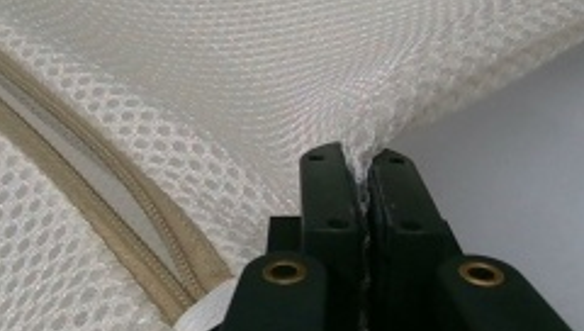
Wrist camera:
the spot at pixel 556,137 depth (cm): 18.2
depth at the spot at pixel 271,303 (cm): 6.5
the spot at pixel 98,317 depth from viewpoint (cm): 10.5
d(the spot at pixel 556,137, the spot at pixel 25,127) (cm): 16.8
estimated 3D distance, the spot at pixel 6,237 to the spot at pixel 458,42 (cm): 12.0
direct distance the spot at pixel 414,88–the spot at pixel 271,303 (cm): 7.7
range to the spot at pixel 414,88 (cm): 12.5
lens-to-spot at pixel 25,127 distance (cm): 14.3
